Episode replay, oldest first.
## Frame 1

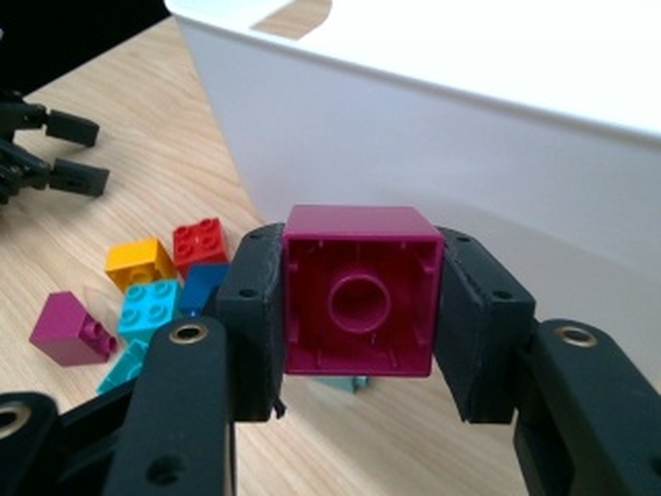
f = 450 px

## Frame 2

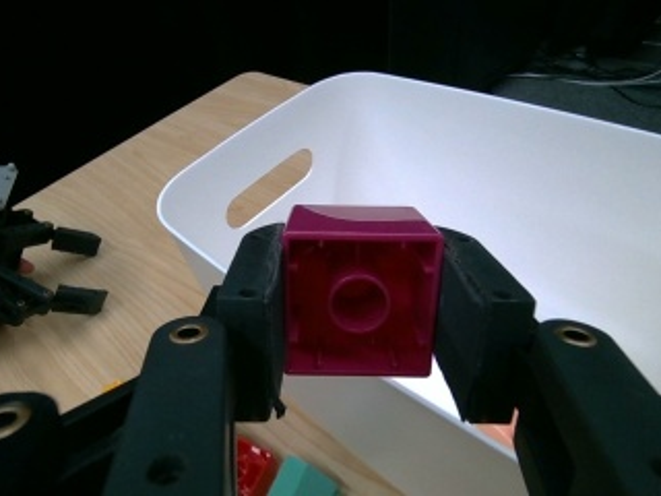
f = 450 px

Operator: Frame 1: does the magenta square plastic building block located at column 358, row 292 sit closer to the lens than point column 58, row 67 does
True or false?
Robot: true
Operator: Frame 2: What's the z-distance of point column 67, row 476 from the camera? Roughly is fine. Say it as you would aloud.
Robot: two inches
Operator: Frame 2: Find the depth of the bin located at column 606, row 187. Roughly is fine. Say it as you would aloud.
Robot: ten inches
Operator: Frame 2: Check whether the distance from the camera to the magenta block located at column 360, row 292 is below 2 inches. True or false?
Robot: false
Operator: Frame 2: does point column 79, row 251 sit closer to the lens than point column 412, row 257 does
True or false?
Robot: false
